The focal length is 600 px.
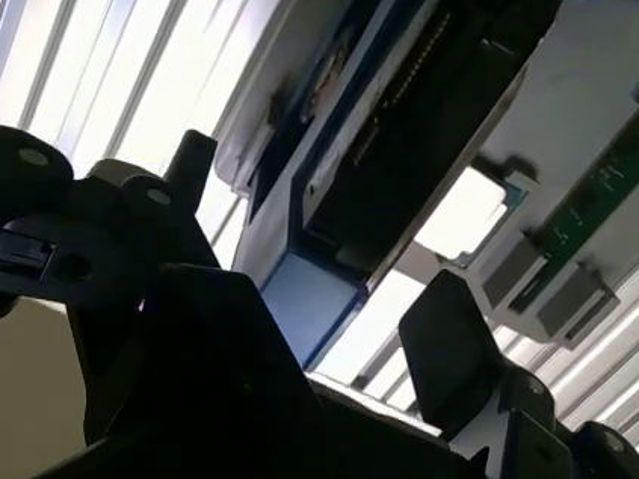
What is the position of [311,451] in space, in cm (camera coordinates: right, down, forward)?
(-0.1, 2.5, 7.1)

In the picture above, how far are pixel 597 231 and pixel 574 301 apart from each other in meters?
0.044

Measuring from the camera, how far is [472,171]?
0.864 feet

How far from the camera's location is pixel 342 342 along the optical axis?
1.088 feet

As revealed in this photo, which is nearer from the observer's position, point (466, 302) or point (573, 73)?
point (466, 302)

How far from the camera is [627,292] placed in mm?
319

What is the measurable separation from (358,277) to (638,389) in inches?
11.60

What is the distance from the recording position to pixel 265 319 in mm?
90

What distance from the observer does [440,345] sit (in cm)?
13.8

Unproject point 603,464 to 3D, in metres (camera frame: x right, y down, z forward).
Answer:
(0.050, 0.040, 0.105)

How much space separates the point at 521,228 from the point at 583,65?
7.8 centimetres

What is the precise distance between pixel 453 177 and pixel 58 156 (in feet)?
0.253

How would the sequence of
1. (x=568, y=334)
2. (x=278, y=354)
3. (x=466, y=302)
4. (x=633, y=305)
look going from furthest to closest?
(x=633, y=305) > (x=568, y=334) > (x=466, y=302) > (x=278, y=354)

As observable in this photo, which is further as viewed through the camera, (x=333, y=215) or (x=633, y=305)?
(x=633, y=305)

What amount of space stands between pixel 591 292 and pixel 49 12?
10.78 inches

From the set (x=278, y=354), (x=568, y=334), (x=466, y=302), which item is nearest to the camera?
(x=278, y=354)

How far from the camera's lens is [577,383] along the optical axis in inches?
13.70

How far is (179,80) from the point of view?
10.33 inches

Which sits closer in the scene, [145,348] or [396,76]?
[145,348]

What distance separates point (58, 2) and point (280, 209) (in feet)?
0.536

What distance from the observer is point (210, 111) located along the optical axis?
26.9 centimetres

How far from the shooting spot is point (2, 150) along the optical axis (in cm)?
9.2

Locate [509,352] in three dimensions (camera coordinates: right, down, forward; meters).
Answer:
(0.107, 0.064, 0.338)
